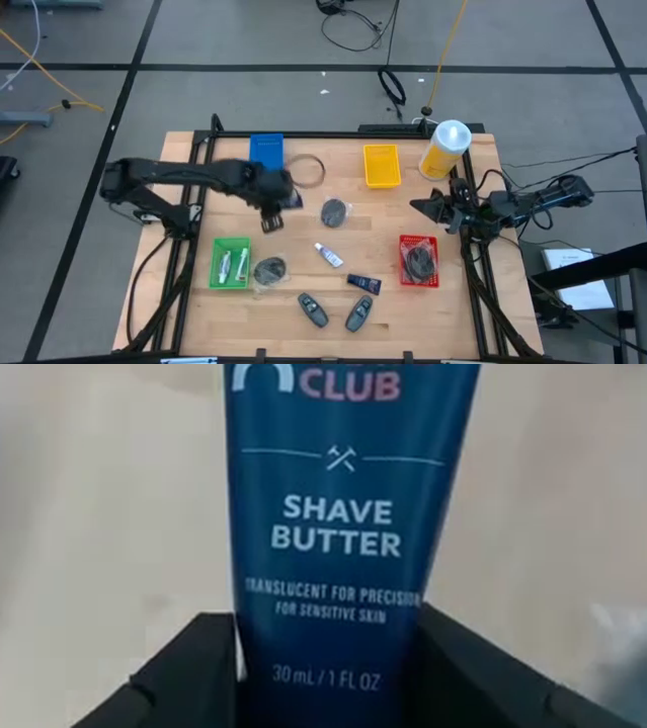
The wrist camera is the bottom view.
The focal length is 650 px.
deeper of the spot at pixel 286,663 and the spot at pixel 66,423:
spot at pixel 66,423
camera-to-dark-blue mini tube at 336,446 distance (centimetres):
8.1
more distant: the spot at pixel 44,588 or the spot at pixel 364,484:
spot at pixel 44,588
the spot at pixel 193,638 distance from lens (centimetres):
8.8
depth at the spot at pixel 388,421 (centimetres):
8.0
